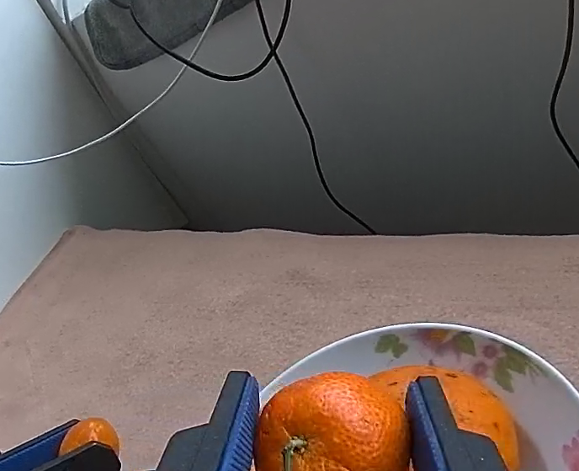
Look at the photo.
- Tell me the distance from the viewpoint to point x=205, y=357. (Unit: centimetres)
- 32.5 centimetres
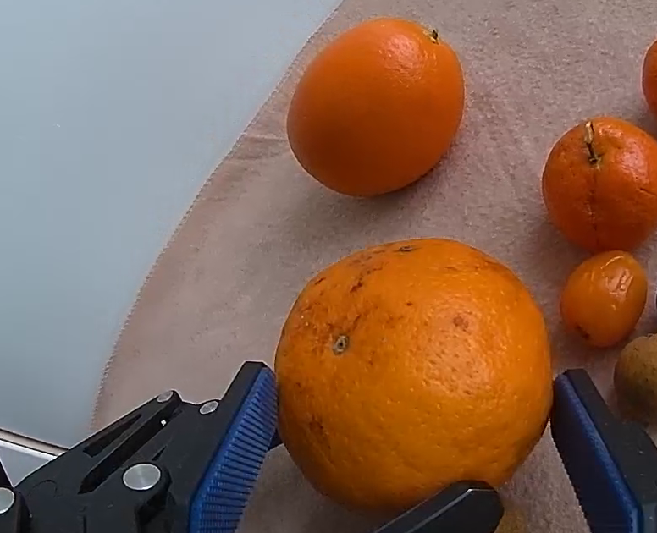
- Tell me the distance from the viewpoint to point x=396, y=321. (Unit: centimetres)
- 10.7 centimetres
